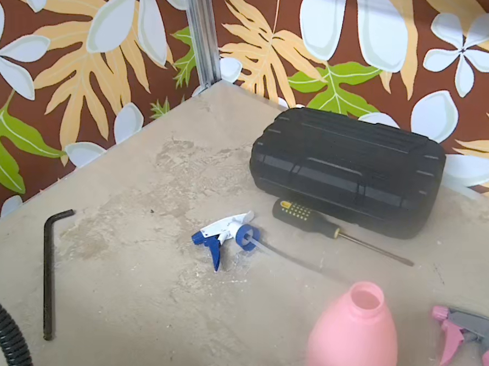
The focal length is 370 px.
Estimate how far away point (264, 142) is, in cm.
52.8
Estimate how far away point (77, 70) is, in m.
0.62
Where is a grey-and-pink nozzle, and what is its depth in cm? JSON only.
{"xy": [477, 335], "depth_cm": 38.3}
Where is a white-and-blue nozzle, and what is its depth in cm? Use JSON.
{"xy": [225, 236], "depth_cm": 49.9}
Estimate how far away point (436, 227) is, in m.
0.49
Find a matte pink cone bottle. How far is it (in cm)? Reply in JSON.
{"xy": [352, 358], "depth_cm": 29.2}
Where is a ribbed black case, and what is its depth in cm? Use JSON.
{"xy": [346, 170], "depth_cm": 47.6}
